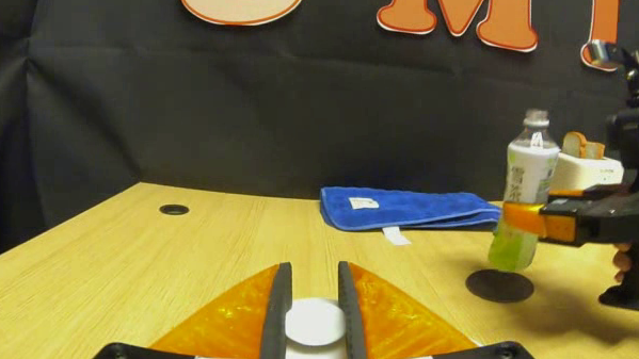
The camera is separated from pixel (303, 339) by 11 cm.
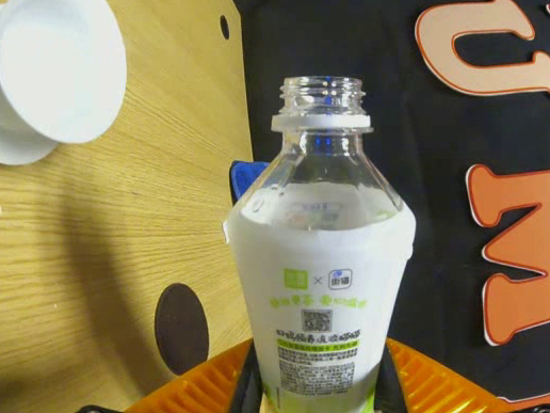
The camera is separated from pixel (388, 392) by 10 cm.
